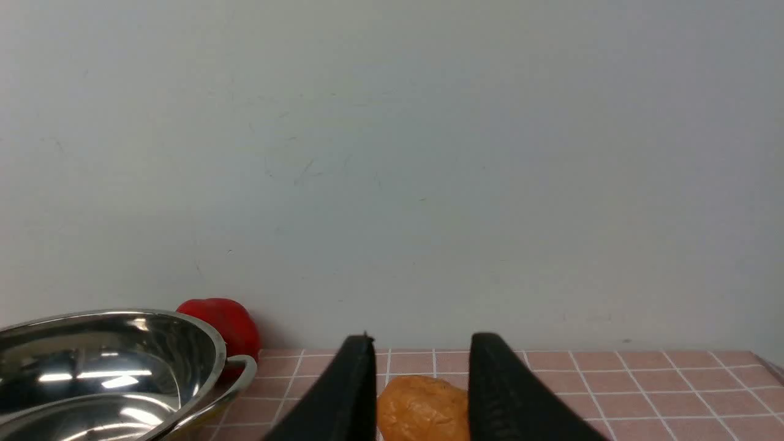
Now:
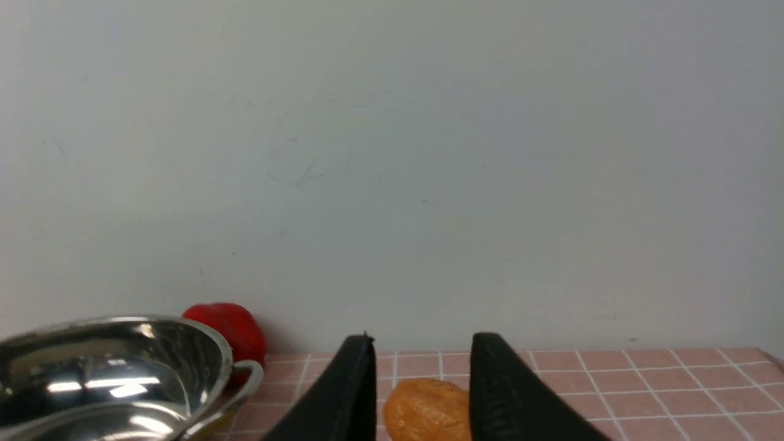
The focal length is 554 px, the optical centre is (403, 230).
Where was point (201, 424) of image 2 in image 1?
[192, 416]
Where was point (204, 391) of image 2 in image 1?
[197, 384]
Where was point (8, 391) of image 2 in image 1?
[0, 380]
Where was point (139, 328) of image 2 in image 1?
[134, 322]
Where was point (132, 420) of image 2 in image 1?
[123, 411]
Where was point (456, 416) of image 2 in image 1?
[447, 414]
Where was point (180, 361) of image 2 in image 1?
[173, 354]
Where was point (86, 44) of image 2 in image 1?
[85, 35]
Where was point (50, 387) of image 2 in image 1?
[41, 377]
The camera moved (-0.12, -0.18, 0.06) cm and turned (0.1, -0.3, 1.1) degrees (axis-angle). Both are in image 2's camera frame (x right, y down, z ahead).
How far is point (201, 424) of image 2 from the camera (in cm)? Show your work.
Same point in image 1: (192, 416)
Lens distortion: small
With the camera's turn undone = (192, 416) rotated by (-0.1, 0.3, -1.1) degrees = (199, 421)
Parallax in y = 421 - 424 = -3 px, too small to triangulate
Estimated depth: about 37.7 cm
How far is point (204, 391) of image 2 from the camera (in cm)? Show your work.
Same point in image 1: (197, 384)
Lens distortion: small
With the camera's turn undone = (197, 384) rotated by (-0.1, 0.3, -1.1) degrees = (203, 389)
Parallax in y = 389 - 391 = -2 px, too small to triangulate
Estimated depth: about 46.8 cm
